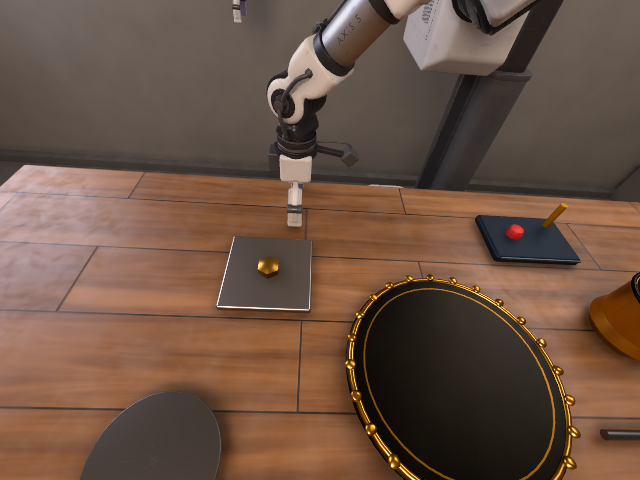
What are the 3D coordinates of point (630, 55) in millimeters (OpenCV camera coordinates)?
(1469, -873, 1397)

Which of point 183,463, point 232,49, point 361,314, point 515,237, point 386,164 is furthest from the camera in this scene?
point 386,164

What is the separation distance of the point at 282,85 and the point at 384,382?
0.404 m

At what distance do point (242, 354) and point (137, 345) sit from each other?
0.463ft

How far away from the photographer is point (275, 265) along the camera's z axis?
465 millimetres

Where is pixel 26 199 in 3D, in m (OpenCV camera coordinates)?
(-0.549, -0.076, 0.552)

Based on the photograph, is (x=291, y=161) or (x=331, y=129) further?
(x=331, y=129)

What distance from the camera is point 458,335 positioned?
41.7cm

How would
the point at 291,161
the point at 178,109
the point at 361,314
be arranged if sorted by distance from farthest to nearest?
the point at 178,109
the point at 291,161
the point at 361,314

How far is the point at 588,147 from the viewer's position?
1.769 meters

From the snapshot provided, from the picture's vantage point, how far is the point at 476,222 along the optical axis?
596mm

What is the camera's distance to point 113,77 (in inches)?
58.07

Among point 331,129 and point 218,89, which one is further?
point 331,129

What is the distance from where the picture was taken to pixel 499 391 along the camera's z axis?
0.373 meters

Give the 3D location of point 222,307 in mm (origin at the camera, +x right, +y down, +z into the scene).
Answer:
(-142, 98, 430)

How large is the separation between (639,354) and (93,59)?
2.098m

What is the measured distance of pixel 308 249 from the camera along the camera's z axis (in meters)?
0.511

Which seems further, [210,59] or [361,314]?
[210,59]

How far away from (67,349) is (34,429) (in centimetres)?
9.0

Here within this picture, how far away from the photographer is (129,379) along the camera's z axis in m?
0.369

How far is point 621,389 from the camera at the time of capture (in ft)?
1.337

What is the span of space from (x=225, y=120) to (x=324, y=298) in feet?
4.922

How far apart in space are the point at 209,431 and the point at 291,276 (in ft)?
0.738
